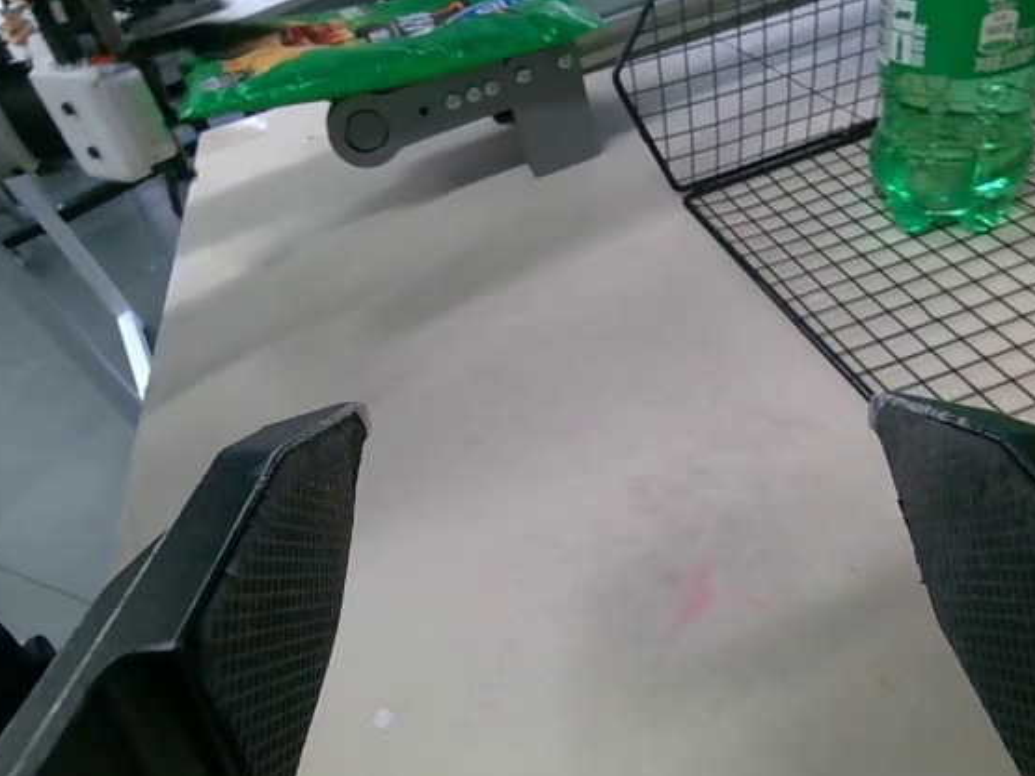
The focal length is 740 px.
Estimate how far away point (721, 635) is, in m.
0.195
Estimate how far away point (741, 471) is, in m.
0.233
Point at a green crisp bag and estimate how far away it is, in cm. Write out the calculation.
Position in the image: (384, 45)
Endpoints: (188, 81), (579, 7)
Size in the image = sqrt((579 - 188)**2 + (81 - 7)**2) = 398 px
Real size ~ 19.6 cm
Distance = focal length * real size / size in the image = 740 * 19.6 / 398 = 36.4 cm
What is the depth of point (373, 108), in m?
0.368
